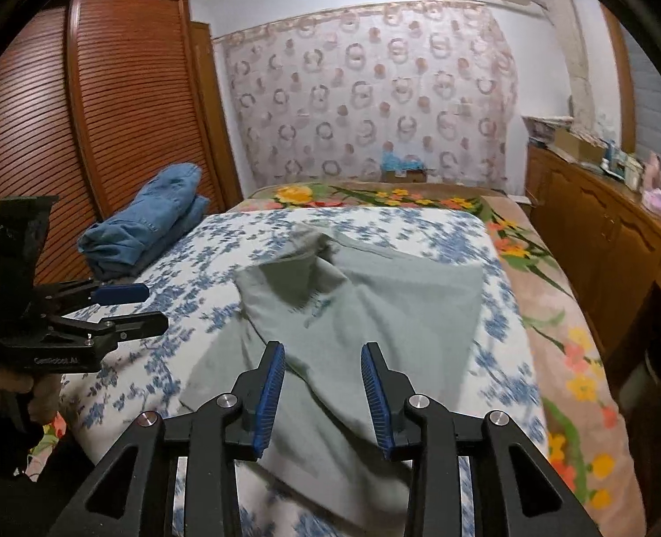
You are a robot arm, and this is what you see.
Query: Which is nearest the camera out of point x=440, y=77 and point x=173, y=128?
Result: point x=173, y=128
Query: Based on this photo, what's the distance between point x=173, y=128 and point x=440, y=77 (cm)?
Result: 176.5
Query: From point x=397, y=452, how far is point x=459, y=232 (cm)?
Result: 31.5
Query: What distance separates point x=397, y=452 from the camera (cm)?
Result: 6.7
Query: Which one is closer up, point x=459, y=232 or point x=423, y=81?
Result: point x=459, y=232
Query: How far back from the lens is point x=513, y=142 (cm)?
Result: 167.4
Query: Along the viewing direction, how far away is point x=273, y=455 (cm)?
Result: 13.2
